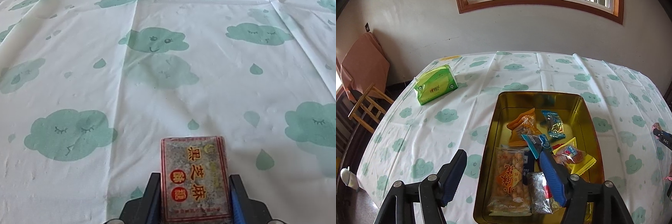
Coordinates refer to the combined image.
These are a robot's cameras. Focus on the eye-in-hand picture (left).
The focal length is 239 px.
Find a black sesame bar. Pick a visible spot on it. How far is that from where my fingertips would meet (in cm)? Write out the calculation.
Where the fingertips would meet: at (194, 183), depth ≈ 12.9 cm
Black sesame bar: at (196, 180), depth ≈ 10.9 cm
Forward = object depth − fingertip depth = 10.9 − 12.9 = -2.0 cm
Right of the fingertips ≈ 0.1 cm
Down from the fingertips ≈ -0.8 cm
Straight-line distance = √(forward² + right² + down²) = √((-2.0)² + 0.1² + (-0.8)²) = 2.2 cm
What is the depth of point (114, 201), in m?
0.123
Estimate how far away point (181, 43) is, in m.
0.217
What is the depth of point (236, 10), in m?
0.267
